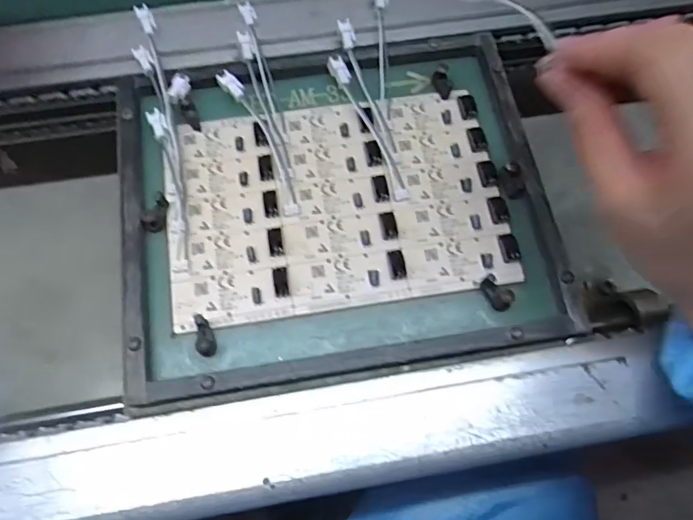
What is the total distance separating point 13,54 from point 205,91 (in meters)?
0.135

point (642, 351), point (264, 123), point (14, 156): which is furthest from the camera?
point (14, 156)

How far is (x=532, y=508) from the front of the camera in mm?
438

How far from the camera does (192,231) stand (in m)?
0.286

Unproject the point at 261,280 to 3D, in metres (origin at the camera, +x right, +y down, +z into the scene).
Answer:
(-0.047, 0.011, 0.279)

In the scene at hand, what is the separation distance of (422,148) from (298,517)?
1.950ft

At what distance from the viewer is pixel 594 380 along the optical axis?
25.9 centimetres

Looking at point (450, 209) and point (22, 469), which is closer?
point (22, 469)

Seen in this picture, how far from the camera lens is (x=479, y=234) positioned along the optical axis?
0.962ft

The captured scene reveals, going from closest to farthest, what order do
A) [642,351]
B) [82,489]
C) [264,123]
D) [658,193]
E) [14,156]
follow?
[658,193] < [82,489] < [642,351] < [264,123] < [14,156]

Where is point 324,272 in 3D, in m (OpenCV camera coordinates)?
(-0.012, 0.007, 0.283)

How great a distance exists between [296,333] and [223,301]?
44 millimetres

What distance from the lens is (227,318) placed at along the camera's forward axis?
0.272m

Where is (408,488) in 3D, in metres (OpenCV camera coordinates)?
(0.056, 0.210, 0.467)

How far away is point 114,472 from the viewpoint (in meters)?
0.233

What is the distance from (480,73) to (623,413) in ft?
0.703

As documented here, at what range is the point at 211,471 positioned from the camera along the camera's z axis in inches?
9.29

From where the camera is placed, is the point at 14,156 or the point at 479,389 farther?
the point at 14,156

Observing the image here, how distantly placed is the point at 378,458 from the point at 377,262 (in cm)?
10.2

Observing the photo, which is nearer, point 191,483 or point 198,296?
point 191,483

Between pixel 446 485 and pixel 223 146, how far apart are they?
13.71 inches

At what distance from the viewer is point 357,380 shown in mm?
263

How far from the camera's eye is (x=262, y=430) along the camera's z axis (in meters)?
0.246
